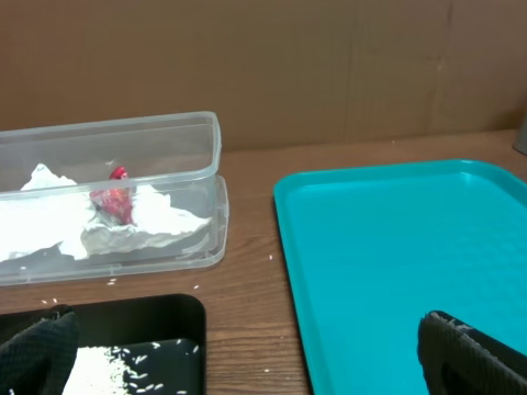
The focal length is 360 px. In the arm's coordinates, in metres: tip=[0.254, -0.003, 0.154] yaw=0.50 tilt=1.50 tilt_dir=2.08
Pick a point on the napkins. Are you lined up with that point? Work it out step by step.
Napkins: pixel (20, 224)
Where the gripper would land if lowered vertically: below the image
Gap right in the image ≈ -0.228 m
Gap up in the image ≈ 0.215 m
Image right, in the arm's axes = (cos(yaw), sin(yaw)) = (cos(0.50), sin(0.50)) = (0.878, 0.479)
Image up, in the arm's axes = (-sin(yaw), cos(yaw)) = (-0.479, 0.878)
Move = gap right × image right + gap up × image up = -0.228 × (0.878, 0.479) + 0.215 × (-0.479, 0.878) = (-0.303, 0.080) m
Goal = tip + move = (0.254, -0.003) + (-0.303, 0.080) = (-0.049, 0.077) m
Distance to move = √((-0.303)² + 0.080²) = 0.313 m
Lined up (within 0.02 m)? 0.313 ≥ 0.02, so no
